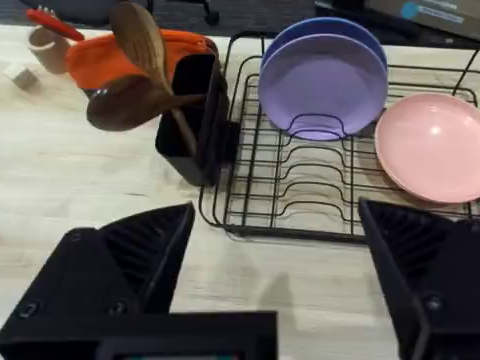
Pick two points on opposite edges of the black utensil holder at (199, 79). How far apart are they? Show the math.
Real size ≈ 16.3 cm
Edge pixels: (187, 180), (217, 58)
Size in the image = √((217 − 187)² + (180 − 58)²) = 126 px
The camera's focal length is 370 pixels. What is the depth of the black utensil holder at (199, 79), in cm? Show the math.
Depth = focal length × real size ÷ size in the image = 370 × 16.3 ÷ 126 = 47.9 cm
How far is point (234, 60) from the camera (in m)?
0.64
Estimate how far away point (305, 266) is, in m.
0.48
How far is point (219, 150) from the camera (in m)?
0.50
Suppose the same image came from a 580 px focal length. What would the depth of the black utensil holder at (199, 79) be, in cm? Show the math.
Depth = focal length × real size ÷ size in the image = 580 × 16.3 ÷ 126 = 75.0 cm
